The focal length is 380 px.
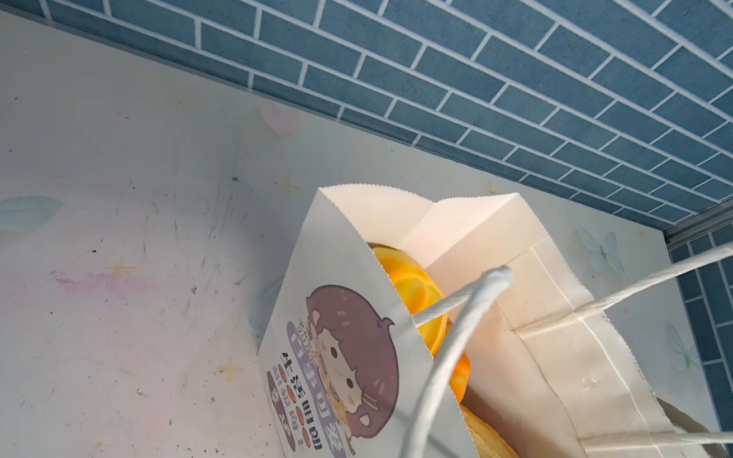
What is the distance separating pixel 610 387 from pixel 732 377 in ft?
2.454

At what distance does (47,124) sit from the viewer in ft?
1.371

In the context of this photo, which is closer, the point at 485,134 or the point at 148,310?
the point at 148,310

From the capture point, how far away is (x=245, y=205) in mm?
455

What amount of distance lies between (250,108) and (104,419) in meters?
0.364

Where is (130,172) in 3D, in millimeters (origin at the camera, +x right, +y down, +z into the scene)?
(-248, -51, 424)

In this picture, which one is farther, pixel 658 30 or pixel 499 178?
pixel 499 178

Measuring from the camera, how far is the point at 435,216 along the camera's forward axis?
0.203m

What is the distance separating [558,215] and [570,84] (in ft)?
0.783

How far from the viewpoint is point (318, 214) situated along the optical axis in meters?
0.165

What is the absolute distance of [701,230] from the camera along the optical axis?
2.469 feet

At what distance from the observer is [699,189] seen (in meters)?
0.712

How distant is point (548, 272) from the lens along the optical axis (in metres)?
0.196

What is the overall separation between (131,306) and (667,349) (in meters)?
0.869

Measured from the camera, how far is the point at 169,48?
0.509 meters

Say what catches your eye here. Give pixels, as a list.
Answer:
- cord handle (440, 373)

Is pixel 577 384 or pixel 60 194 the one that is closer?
pixel 577 384

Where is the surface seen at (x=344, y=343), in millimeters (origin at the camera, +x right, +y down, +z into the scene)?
(-9, 47, 157)
